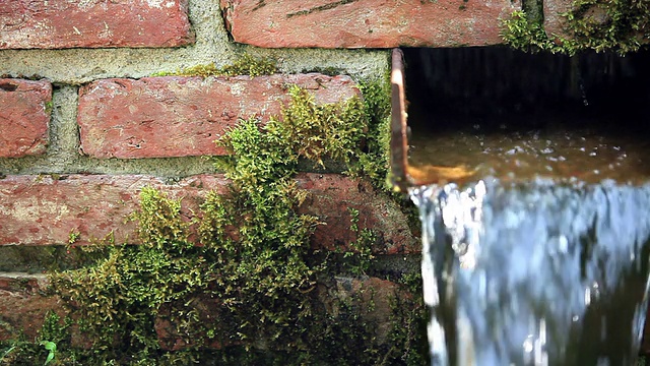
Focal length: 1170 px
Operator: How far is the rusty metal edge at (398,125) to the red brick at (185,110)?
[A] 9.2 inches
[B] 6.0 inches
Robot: A
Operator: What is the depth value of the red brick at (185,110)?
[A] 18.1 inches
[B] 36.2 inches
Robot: B
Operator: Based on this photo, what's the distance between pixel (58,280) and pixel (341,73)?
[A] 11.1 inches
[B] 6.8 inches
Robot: A
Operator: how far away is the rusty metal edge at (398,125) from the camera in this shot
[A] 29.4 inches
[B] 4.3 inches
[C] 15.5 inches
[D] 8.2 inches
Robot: A
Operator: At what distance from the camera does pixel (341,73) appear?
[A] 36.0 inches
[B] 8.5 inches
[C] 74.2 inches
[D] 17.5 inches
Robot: A
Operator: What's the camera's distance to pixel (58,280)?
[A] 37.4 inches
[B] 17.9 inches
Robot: A
